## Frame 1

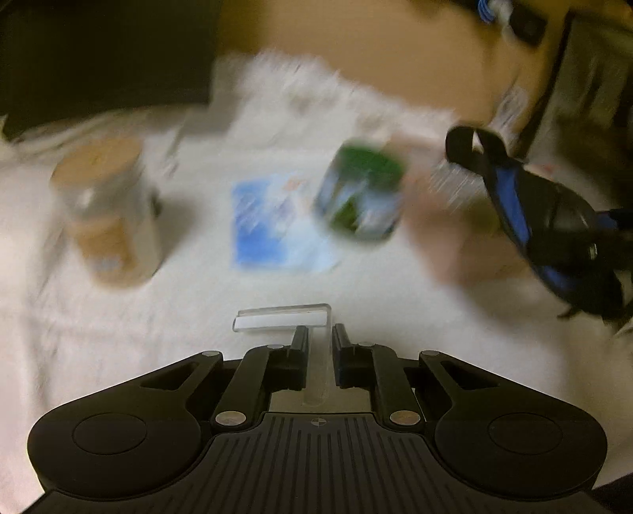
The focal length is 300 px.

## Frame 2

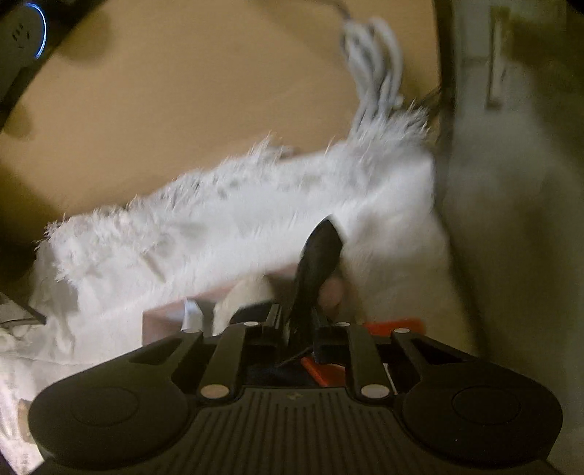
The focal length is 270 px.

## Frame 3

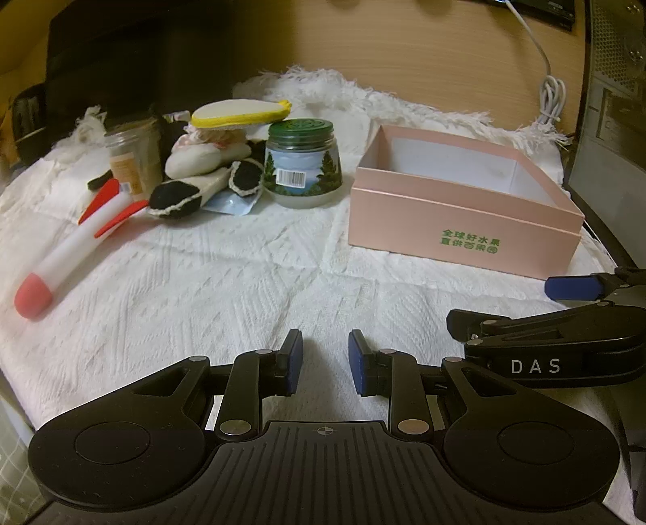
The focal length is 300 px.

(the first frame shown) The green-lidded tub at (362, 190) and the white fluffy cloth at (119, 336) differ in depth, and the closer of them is the white fluffy cloth.
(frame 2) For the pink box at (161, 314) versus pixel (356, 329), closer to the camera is pixel (356, 329).
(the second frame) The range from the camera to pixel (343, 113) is 23 cm.
